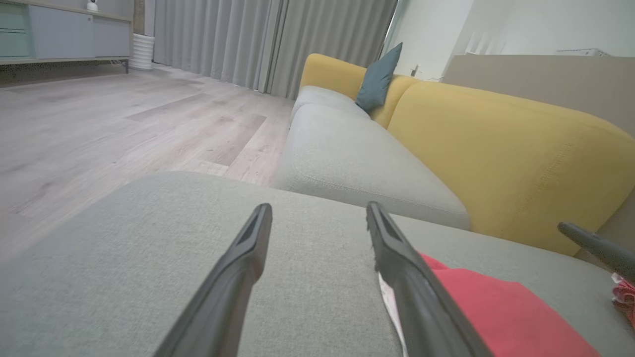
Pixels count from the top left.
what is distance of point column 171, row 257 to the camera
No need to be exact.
25 centimetres
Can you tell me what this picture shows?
It shows a living room seen from just above a grey cushioned surface, with a long grey and yellow sofa, a cushion, a pale wood floor, curtains and a low cabinet, while two dark gripper fingers reach in near a red and white item.
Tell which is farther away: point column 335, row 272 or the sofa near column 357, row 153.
the sofa near column 357, row 153
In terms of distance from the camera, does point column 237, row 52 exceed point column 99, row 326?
yes
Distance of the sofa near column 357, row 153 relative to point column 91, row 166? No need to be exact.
104 centimetres
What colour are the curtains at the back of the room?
The curtains are grey.
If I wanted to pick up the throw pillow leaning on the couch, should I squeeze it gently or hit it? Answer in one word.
Gently
